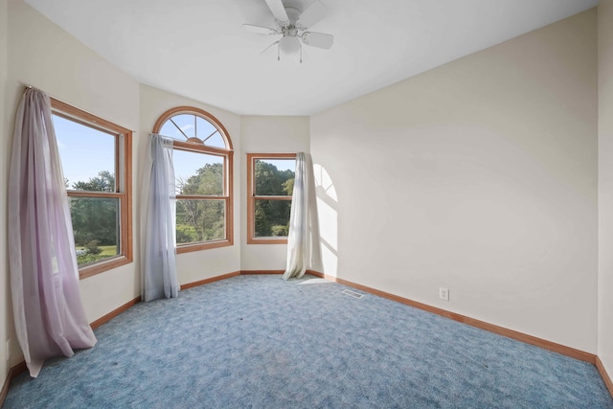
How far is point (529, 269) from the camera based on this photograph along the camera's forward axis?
215cm

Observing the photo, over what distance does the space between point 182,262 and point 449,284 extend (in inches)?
136

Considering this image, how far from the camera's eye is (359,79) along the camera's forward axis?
298 cm

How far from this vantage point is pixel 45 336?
1.90m

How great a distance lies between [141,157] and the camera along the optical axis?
3.14 meters

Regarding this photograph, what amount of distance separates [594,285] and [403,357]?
157 centimetres

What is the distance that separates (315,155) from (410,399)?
337 cm

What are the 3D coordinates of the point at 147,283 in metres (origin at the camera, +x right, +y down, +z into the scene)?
(-2.00, 0.99, 3.07)

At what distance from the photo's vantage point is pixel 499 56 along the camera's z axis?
2.30m

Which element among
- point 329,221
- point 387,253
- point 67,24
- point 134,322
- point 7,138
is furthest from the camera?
point 329,221

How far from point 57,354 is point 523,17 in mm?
4685

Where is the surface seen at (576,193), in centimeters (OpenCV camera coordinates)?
(216, -9, 195)

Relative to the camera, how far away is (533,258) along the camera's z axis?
2129mm

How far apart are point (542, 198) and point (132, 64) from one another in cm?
422

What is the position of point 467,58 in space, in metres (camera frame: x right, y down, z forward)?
(1.65, -1.49, 2.49)

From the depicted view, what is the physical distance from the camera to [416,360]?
1.93 meters

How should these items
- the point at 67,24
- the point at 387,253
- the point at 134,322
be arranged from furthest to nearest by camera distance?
the point at 387,253, the point at 134,322, the point at 67,24

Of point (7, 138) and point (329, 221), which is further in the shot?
point (329, 221)

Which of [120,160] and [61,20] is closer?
[61,20]

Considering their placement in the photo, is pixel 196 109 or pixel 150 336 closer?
pixel 150 336

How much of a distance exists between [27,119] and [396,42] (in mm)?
3107

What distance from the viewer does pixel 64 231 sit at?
6.66 feet

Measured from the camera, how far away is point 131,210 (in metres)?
2.99
